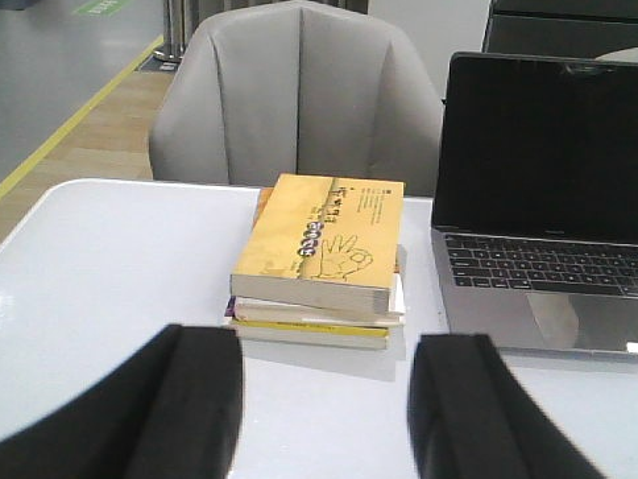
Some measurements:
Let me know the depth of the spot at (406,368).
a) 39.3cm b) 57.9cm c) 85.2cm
b
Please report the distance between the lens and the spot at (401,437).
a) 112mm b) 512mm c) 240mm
b
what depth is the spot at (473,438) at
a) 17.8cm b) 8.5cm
b
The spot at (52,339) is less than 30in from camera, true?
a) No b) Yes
b
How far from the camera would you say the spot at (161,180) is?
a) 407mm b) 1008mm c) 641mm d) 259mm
b
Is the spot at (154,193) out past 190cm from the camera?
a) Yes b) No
b
